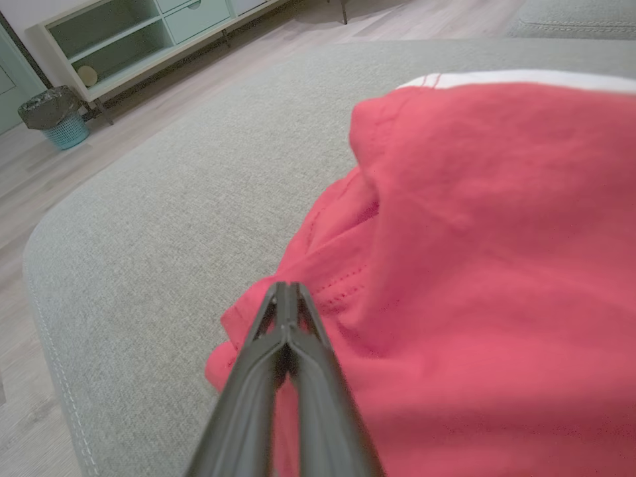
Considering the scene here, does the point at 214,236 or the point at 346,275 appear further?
the point at 214,236

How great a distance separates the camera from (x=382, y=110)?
127mm

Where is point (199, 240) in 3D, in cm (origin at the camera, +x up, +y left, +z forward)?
(-0.1, 7.8, 21.0)

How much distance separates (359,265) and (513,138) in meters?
0.060

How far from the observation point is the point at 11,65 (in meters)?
2.153

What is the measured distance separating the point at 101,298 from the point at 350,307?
0.190 metres

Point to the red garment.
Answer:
(523, 265)

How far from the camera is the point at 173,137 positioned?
1.167 feet

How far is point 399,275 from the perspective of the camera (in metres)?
0.103

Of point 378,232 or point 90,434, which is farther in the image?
point 90,434

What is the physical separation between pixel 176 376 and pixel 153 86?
7.478ft

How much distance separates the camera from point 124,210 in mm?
269

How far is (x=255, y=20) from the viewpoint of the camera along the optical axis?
248.1 cm

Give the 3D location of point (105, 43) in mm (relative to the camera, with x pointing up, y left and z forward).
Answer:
(966, 1047, 1562)

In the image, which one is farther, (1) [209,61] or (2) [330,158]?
(1) [209,61]

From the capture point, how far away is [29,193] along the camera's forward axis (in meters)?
1.300

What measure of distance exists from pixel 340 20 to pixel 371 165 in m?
2.199

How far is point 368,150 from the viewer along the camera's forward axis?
0.121 m
